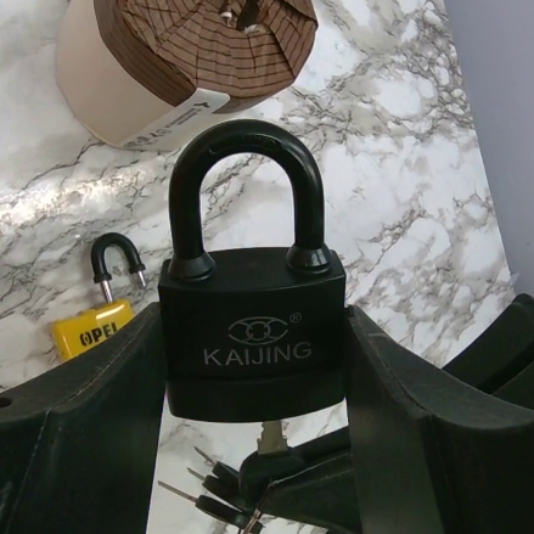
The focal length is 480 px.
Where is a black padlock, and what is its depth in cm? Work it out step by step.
Pixel: (252, 315)
Edges: (251, 121), (251, 421)
Span in pixels = 421 − 121 = 300 px
True span ≈ 8.4 cm
Distance from the camera = focal length × true span / span in pixels = 480 × 8.4 / 300 = 13.4 cm
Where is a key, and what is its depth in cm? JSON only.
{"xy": [273, 443], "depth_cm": 17.2}
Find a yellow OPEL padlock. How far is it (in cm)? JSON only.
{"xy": [78, 333], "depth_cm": 26.1}
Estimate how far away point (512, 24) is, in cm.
55.8
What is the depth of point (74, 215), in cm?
28.6
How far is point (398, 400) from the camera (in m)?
0.077
